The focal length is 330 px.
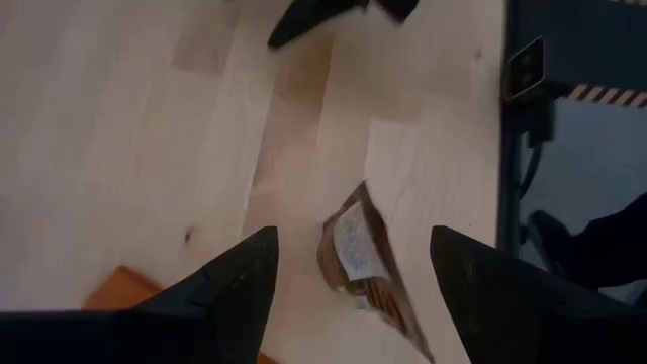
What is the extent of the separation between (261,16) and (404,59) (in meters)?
0.13

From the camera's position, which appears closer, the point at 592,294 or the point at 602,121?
the point at 592,294

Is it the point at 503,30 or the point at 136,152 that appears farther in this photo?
the point at 503,30

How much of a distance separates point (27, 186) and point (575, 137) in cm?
43.0

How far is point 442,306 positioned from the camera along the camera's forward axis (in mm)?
245

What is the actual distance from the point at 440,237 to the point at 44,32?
1.066ft

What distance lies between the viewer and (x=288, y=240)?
0.768 feet

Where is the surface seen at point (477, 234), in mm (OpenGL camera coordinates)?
(121, -39, -261)

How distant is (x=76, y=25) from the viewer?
0.842 feet

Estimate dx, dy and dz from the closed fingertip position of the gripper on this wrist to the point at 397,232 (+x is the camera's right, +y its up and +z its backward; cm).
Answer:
(4.6, -1.7, -14.5)

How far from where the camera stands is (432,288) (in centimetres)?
24.7

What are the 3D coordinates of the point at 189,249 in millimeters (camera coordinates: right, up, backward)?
(-94, -44, -224)

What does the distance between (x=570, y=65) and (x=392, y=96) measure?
12.9 cm

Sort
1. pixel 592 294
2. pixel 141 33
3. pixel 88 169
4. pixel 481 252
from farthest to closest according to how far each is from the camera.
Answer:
pixel 141 33 > pixel 88 169 > pixel 481 252 > pixel 592 294

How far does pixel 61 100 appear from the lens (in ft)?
0.80

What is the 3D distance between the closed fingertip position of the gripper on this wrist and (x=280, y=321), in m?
0.14

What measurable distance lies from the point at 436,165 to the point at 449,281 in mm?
191

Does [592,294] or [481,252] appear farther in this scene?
[481,252]

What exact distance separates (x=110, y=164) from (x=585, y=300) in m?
0.27

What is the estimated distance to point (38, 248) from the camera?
0.716ft

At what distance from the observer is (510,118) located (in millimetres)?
281

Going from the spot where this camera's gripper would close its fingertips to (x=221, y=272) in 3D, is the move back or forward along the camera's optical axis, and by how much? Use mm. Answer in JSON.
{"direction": "back", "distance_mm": 36}

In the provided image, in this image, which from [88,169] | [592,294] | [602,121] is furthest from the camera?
[602,121]

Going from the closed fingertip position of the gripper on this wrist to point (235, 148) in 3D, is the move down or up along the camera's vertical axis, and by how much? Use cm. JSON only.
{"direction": "up", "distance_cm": 4.8}

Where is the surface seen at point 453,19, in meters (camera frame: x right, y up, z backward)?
(0.119, 0.155, -0.302)

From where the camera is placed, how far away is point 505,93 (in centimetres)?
28.2

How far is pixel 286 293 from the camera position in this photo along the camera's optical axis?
225mm
